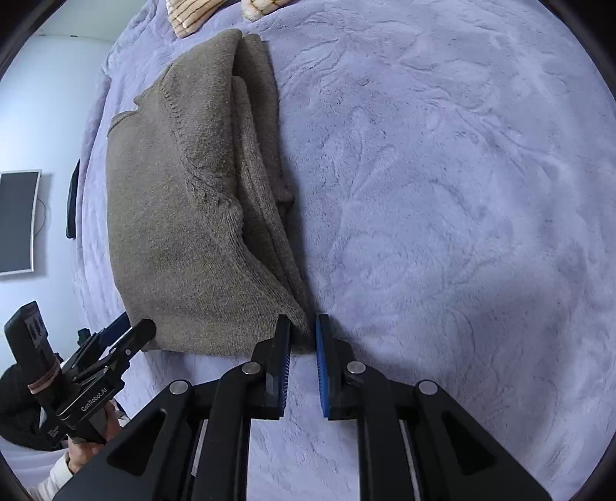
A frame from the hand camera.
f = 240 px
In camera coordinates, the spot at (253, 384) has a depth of 75 mm.
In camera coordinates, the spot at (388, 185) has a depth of 97 mm.
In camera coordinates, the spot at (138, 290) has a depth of 178 mm.
